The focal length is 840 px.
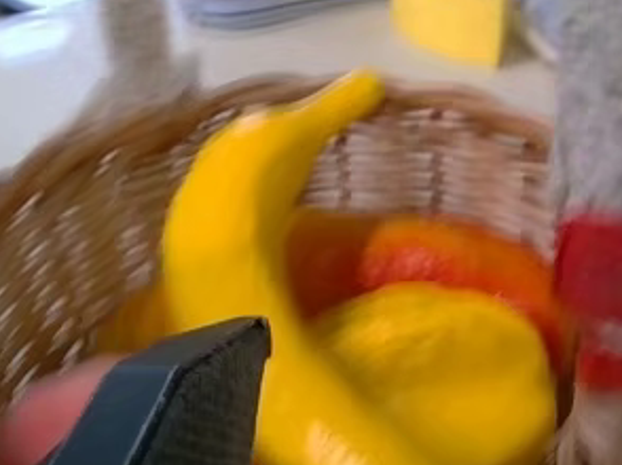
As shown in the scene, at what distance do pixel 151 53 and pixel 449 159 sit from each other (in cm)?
10.9

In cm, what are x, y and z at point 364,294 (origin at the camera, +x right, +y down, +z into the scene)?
(1.8, 2.1, 27.5)

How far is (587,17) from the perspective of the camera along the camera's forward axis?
4.38 inches

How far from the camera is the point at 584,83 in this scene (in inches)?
4.46

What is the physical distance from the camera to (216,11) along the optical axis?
64.4cm

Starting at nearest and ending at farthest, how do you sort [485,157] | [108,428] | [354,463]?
[108,428] → [354,463] → [485,157]

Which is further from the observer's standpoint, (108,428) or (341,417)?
(341,417)

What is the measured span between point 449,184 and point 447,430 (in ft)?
0.365

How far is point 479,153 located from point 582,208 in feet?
0.620

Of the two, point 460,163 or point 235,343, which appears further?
point 460,163

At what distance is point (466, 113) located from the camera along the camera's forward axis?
0.987 ft

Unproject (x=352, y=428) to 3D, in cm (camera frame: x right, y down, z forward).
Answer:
(1.0, 4.9, 20.7)

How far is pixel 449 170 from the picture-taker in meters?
0.309

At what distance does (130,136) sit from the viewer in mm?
283

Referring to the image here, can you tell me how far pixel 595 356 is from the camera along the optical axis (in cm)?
12.6

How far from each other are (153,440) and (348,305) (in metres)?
0.203

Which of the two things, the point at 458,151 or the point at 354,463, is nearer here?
the point at 354,463

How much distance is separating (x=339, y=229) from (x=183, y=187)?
57 mm

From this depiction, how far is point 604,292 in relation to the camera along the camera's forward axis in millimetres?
120

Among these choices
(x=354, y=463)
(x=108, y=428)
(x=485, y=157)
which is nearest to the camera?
(x=108, y=428)

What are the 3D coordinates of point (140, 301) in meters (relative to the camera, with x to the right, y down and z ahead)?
(-0.057, 0.024, 0.293)

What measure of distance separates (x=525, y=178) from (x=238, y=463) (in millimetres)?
227

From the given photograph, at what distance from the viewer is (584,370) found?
130mm
